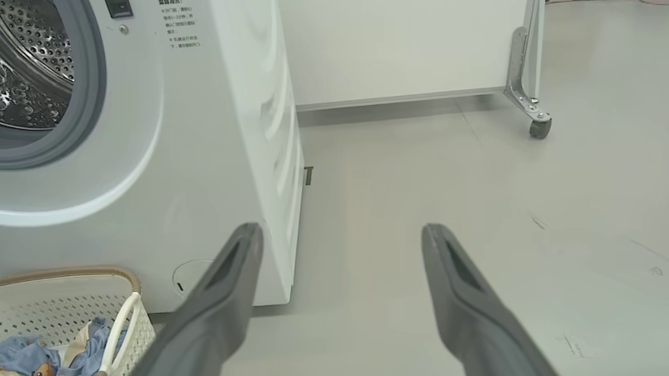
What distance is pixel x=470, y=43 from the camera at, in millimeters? 1067 mm
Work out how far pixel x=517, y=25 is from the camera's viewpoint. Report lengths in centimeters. 105.1 cm
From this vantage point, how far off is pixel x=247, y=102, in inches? 18.8 in
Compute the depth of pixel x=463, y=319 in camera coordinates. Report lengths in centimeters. 8.8 cm
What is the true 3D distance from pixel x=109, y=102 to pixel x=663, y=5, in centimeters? 249.1 cm
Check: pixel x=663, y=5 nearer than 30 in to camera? no
